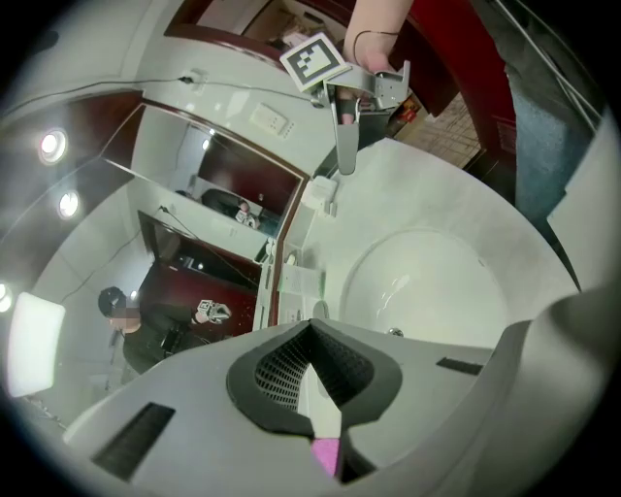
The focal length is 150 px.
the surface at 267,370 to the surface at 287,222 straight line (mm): 654
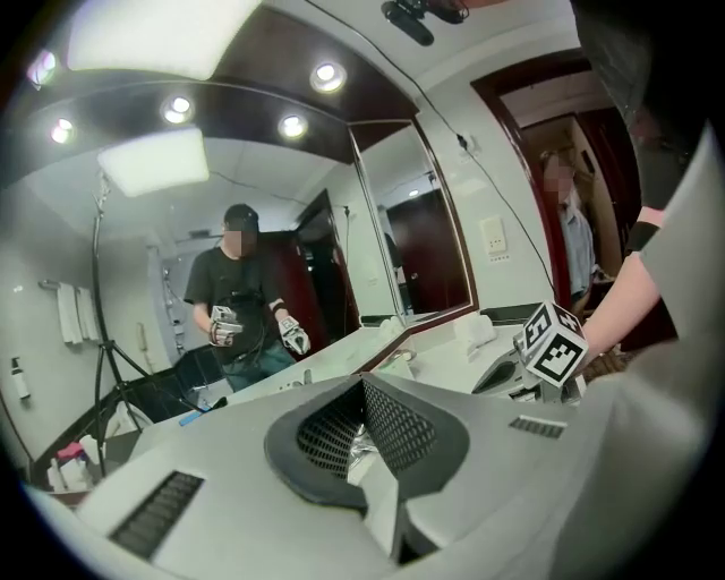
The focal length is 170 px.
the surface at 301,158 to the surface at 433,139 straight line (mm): 938
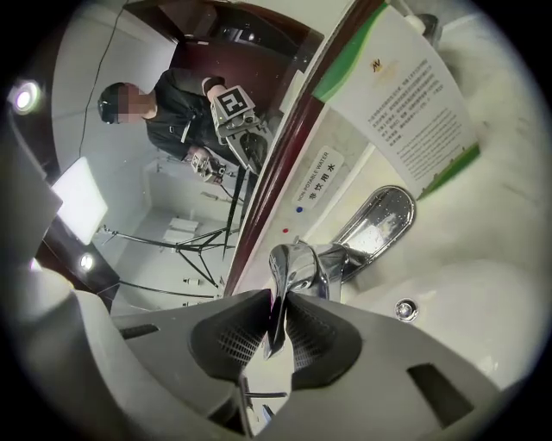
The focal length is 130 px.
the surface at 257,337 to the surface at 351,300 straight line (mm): 136
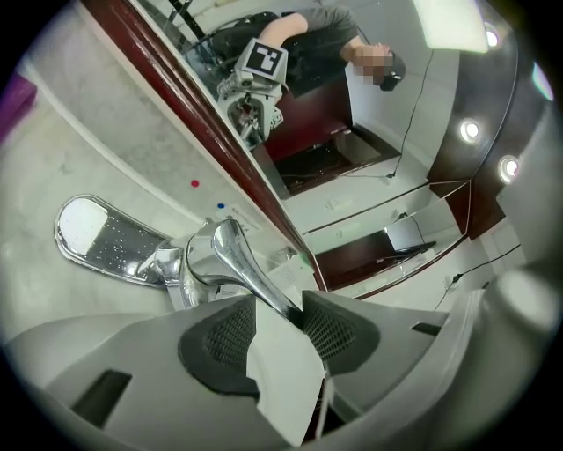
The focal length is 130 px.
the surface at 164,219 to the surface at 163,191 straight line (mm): 39
